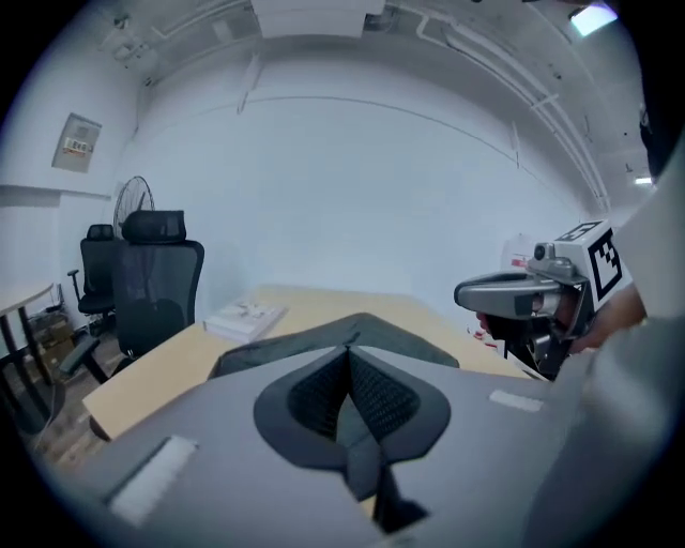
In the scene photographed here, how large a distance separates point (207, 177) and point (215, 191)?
0.155m

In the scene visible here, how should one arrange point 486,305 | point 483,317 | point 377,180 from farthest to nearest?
point 377,180, point 483,317, point 486,305

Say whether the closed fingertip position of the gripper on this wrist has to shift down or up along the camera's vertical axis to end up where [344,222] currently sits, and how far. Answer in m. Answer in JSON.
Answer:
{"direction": "up", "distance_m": 0.341}

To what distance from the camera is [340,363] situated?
3.69 inches

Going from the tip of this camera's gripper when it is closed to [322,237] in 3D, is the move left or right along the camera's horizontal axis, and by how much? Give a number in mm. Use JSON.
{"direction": "left", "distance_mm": 133}

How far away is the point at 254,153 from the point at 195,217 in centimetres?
63.3

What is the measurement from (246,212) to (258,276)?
16.89 inches

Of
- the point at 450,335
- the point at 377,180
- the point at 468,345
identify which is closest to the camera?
the point at 468,345

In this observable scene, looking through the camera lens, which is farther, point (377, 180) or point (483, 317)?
point (377, 180)

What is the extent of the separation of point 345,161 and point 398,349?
103.3 centimetres

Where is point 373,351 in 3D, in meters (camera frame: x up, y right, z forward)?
(-0.051, 0.019, 0.094)

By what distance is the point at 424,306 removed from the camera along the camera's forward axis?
0.823 meters

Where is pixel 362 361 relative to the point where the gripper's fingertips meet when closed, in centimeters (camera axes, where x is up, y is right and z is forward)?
(0.1, 0.3, -2.5)

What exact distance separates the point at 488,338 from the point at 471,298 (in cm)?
134.8

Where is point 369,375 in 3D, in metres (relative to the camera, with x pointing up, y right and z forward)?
(-0.056, 0.014, 0.077)

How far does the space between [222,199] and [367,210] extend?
98.6 centimetres

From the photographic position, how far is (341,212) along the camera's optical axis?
0.950 m

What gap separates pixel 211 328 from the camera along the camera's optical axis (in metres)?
0.378

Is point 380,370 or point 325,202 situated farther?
point 325,202

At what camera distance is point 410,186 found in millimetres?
932

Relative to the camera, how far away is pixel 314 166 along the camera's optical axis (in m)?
0.901

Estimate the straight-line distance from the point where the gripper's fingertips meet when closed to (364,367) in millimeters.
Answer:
28

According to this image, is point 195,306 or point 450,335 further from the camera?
point 195,306

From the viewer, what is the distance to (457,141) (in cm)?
88.0

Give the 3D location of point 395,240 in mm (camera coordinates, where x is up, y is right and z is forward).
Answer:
(183, 327, 980)

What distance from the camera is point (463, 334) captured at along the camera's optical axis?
0.511 meters

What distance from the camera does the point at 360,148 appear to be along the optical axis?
888 mm
